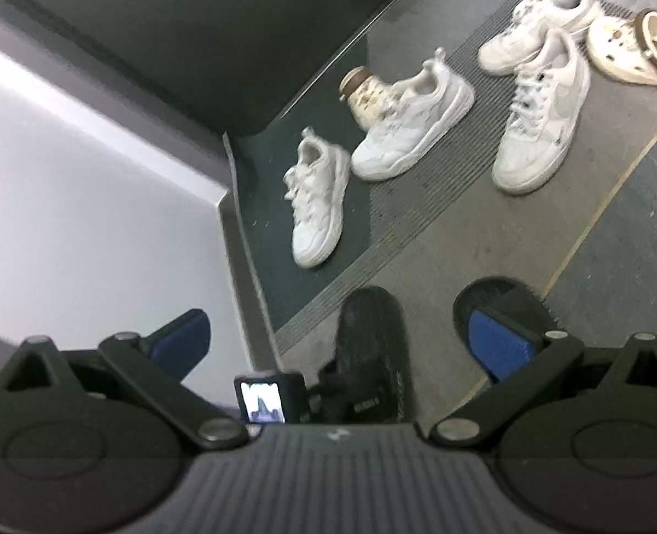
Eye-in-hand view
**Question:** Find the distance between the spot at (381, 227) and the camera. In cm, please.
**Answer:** 76.7 centimeters

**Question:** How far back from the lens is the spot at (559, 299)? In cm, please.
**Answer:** 49.5 centimeters

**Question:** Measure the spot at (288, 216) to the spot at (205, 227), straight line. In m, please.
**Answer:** 0.236 meters

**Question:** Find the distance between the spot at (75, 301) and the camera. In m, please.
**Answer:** 0.573 meters

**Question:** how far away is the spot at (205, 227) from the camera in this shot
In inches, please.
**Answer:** 41.0 inches

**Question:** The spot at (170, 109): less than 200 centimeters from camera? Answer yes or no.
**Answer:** yes

